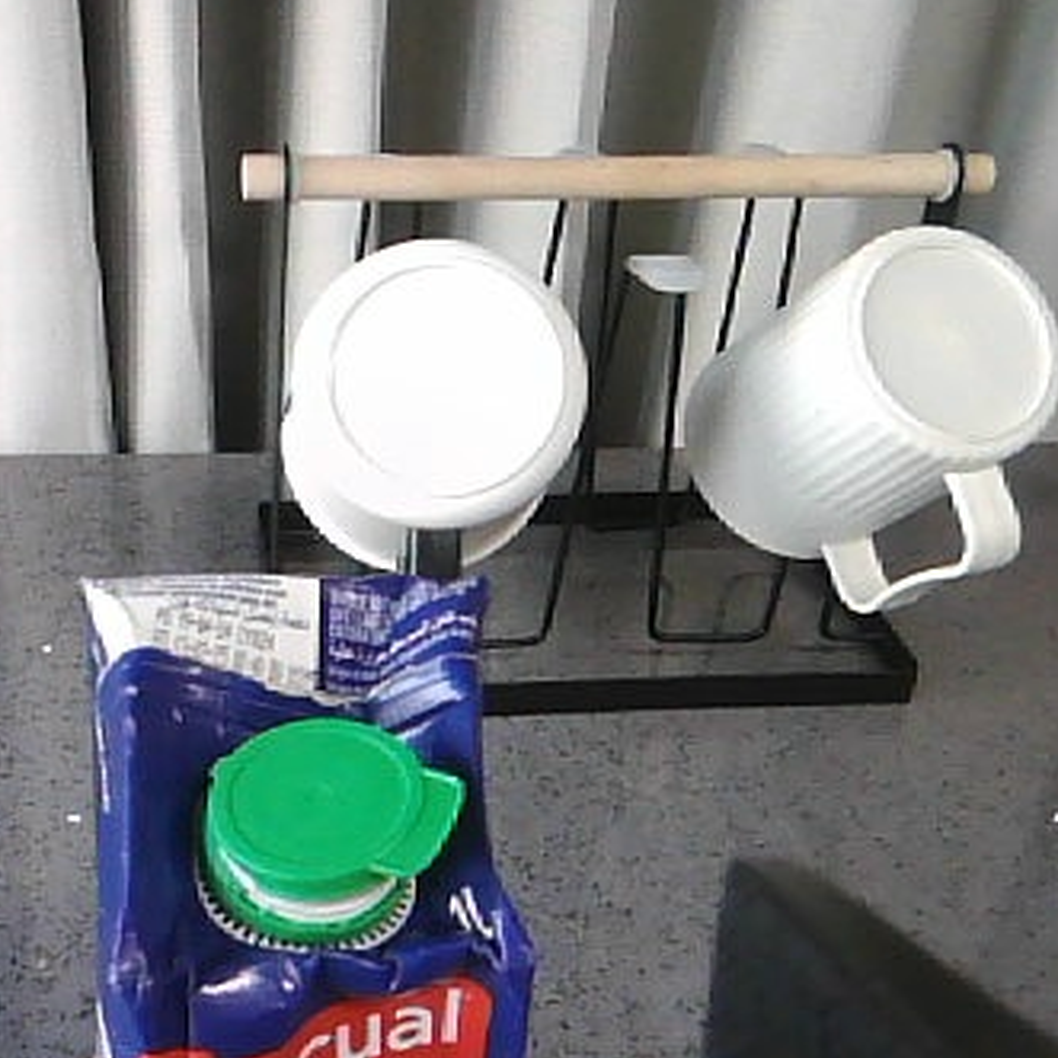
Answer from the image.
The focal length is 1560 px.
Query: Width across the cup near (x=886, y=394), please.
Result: It measures about 11.3 centimeters.
